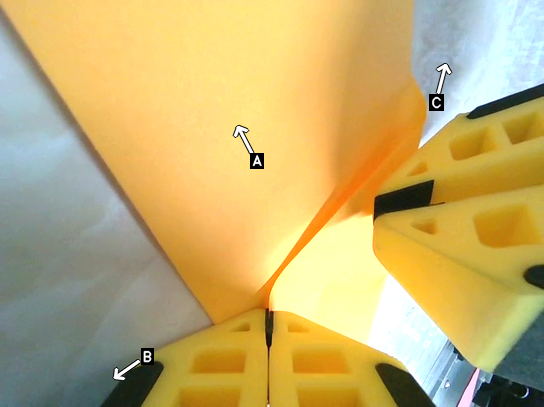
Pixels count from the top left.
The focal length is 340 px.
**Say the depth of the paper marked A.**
6.9 centimetres

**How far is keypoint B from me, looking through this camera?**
6.6 centimetres

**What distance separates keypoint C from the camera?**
13.1 centimetres

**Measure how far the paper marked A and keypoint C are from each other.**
10.6 centimetres

